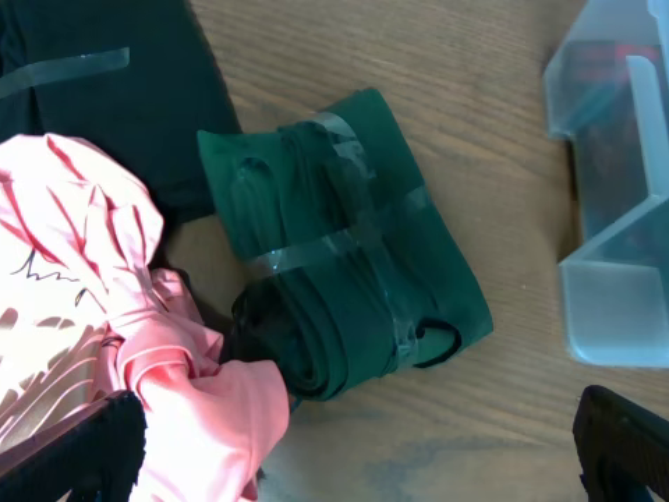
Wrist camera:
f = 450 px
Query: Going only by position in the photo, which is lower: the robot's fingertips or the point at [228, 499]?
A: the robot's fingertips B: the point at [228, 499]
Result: B
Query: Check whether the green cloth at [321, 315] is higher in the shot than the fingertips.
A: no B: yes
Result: B
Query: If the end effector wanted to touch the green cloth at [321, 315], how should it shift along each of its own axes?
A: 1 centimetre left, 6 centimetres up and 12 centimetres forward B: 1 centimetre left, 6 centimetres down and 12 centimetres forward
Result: B
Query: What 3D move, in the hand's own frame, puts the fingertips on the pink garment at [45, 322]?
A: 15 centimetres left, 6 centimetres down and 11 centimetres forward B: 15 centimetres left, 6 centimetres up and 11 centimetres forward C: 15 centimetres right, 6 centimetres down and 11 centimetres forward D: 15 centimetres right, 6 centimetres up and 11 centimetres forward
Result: A
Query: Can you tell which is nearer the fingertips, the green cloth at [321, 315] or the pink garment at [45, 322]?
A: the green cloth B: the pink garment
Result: A
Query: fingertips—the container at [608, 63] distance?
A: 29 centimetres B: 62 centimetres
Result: A
